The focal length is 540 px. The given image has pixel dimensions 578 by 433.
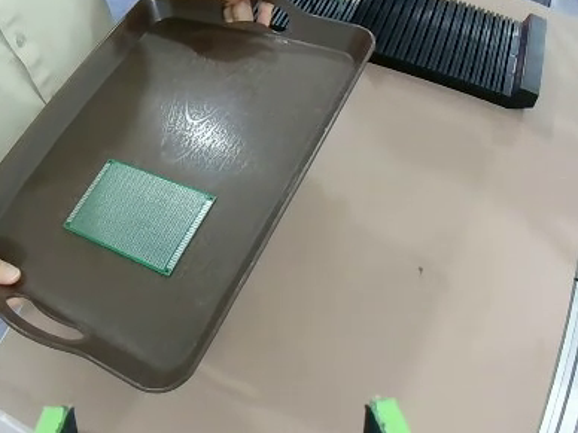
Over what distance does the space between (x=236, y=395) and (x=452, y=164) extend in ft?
1.264

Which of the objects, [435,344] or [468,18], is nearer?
[435,344]

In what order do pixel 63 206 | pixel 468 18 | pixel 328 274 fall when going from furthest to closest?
1. pixel 468 18
2. pixel 328 274
3. pixel 63 206

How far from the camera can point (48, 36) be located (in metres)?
0.541

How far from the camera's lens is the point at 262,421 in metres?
0.516

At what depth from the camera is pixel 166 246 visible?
45.7cm

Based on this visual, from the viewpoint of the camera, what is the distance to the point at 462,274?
59.3 cm

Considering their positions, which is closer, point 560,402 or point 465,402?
point 465,402

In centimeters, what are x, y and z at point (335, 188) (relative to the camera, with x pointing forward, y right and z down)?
(64.7, 5.7, -3.4)

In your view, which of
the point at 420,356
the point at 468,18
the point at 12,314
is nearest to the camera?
the point at 12,314

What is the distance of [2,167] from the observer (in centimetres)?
48.3

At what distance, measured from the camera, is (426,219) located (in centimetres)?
62.7

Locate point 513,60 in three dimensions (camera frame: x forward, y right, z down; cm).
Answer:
(72.9, 33.4, -23.1)

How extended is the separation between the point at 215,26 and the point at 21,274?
34.6 centimetres

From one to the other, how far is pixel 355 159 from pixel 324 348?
0.793ft

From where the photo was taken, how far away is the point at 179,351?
416mm

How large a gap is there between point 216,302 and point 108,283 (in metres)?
0.100

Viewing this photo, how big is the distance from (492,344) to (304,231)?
249 mm

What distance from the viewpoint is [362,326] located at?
1.852 ft

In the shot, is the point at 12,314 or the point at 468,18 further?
the point at 468,18

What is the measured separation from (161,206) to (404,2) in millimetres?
538

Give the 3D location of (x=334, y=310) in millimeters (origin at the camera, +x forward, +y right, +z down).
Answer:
(574, 50, 100)

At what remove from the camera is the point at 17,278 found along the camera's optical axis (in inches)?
17.41
